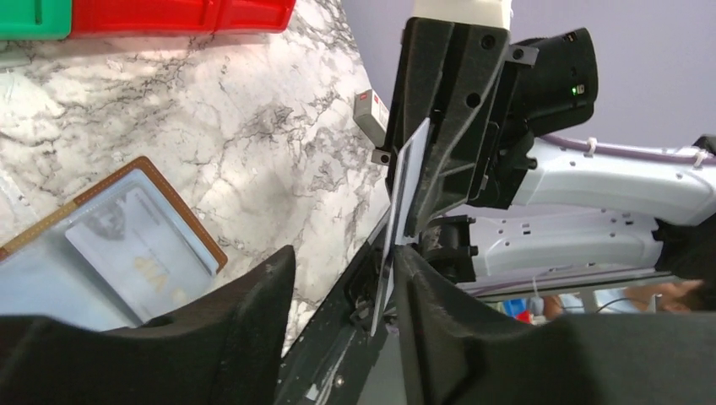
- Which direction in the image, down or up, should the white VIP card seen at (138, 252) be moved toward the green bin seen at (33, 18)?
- up
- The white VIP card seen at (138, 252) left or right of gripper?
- left
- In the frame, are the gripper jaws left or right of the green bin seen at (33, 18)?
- right
